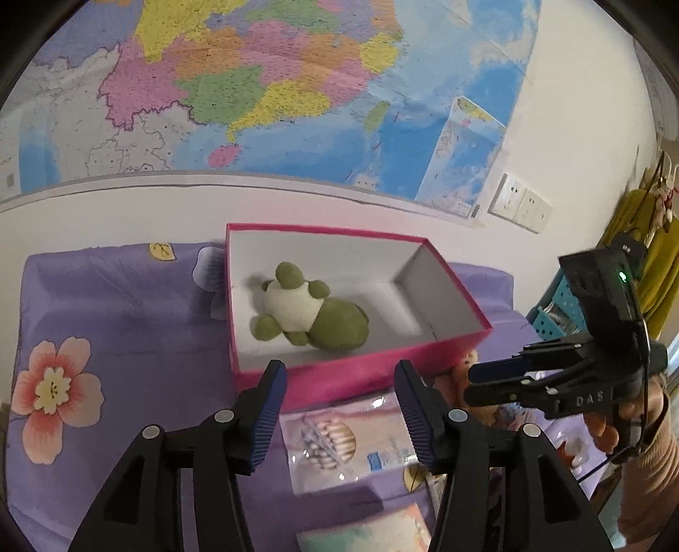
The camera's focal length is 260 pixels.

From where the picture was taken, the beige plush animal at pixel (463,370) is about 30.5 centimetres away.
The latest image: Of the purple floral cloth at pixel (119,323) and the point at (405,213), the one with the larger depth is the point at (405,213).
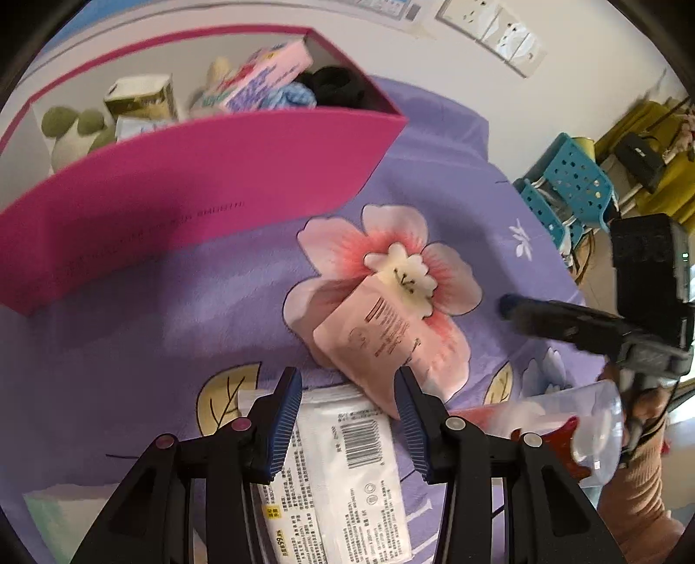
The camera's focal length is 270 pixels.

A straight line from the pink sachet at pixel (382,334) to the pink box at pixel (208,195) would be 12.6 centimetres long.
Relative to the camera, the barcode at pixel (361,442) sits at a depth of 13.1 centimetres.
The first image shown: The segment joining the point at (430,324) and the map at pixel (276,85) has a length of 38.1 centimetres.
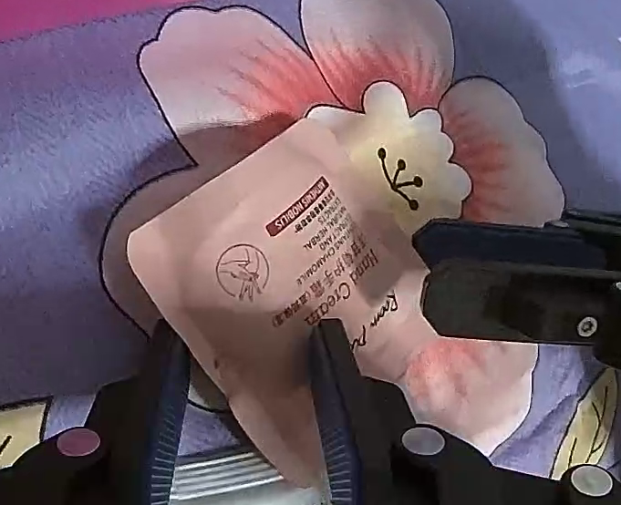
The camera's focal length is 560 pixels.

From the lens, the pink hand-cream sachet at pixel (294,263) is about 13.3 centimetres away.
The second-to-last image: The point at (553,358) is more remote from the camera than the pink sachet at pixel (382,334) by 6.6 centimetres.
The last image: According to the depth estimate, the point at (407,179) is 17.1 centimetres from the camera.
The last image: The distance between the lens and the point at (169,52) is 14.4 centimetres.
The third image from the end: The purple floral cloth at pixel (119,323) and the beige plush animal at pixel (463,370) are 44.3 centimetres apart.
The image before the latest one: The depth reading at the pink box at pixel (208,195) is 11.8 centimetres.
